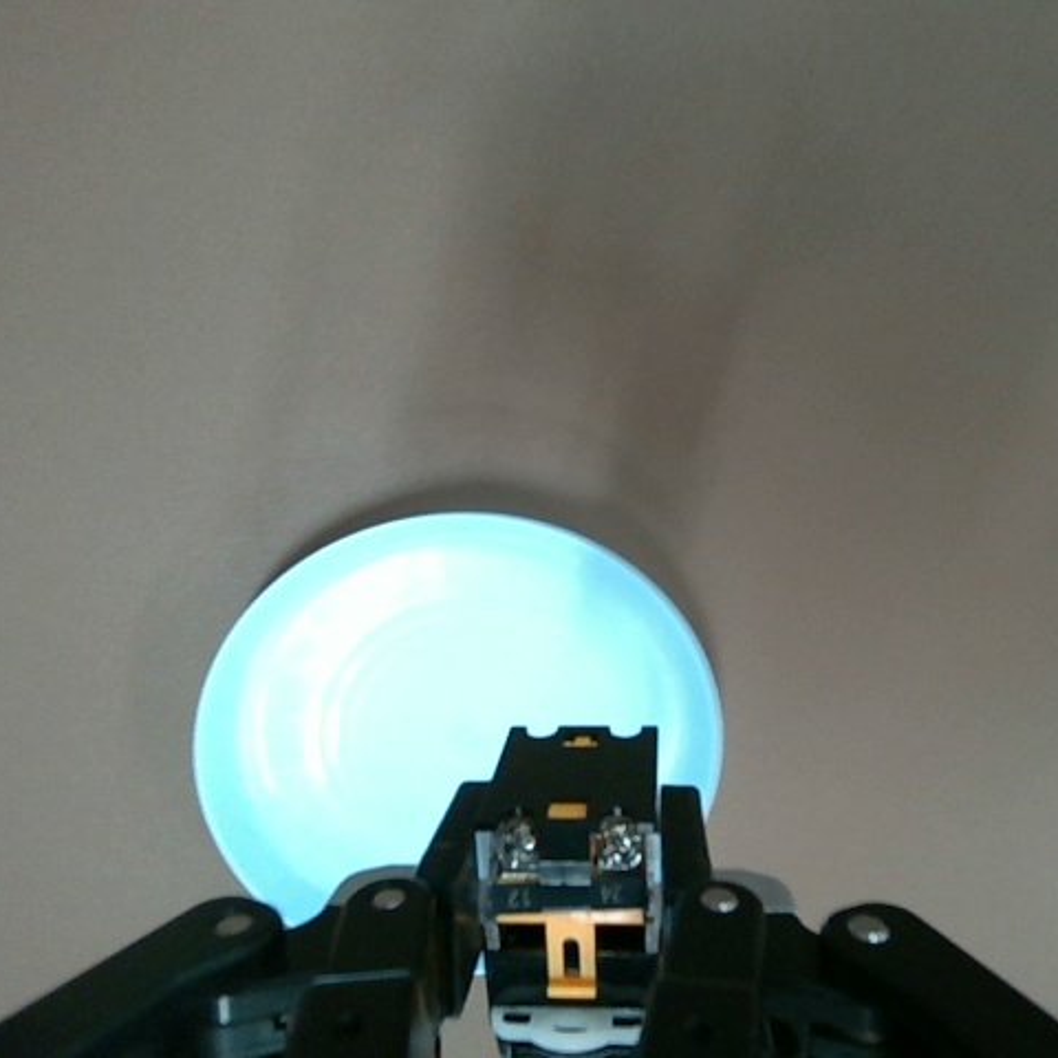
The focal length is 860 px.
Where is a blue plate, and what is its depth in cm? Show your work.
Location: (369, 688)
Opposite edges: (194, 764), (689, 627)
Apparent span = √((689 - 194)² + (764 - 627)²) = 514 px
True span ≈ 17.8 cm
Distance = focal length × true span / apparent span = 860 × 17.8 / 514 = 29.8 cm
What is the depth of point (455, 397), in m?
0.287
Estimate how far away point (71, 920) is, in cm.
31.9
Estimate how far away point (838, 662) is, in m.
0.335
